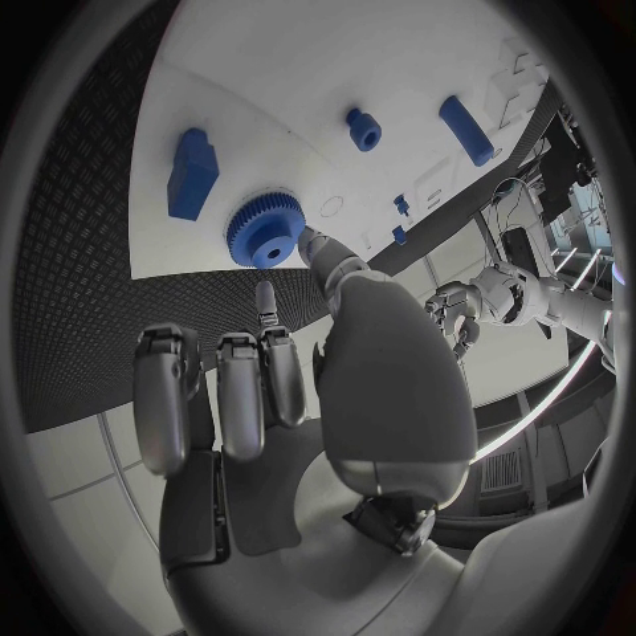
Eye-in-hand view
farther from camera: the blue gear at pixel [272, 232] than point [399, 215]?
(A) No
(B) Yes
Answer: (A)
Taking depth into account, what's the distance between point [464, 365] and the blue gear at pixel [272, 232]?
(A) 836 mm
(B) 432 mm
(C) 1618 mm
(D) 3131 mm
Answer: (C)
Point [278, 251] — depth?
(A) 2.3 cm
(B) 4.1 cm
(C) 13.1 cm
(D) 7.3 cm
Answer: (C)
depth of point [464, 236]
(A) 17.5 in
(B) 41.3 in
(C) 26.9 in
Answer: (B)
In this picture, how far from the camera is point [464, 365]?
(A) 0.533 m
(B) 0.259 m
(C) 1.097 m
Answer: (C)
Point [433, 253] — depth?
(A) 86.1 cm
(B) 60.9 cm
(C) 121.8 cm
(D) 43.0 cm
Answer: (C)
